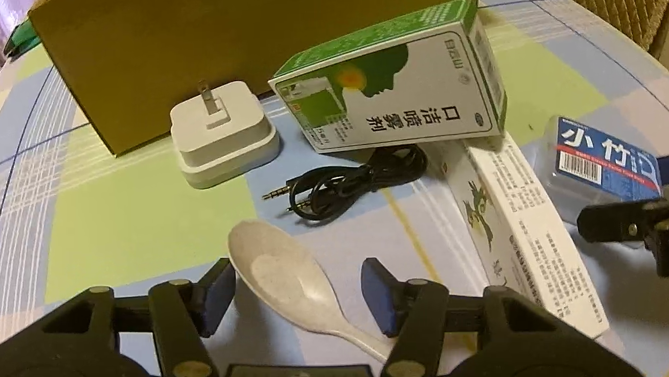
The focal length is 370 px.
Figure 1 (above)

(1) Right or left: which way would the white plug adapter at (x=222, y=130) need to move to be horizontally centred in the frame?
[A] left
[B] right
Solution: B
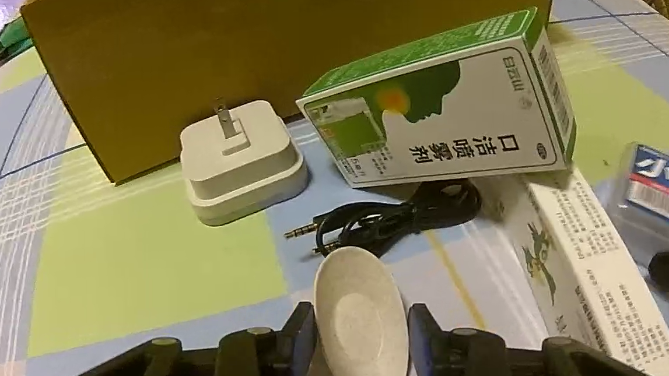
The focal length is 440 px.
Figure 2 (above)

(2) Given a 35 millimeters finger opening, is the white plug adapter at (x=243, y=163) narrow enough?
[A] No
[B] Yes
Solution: A
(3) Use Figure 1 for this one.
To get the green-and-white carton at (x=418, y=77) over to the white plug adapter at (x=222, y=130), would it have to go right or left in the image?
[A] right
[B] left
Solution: B
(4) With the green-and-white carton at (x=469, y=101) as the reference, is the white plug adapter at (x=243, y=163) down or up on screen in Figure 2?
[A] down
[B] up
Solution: A
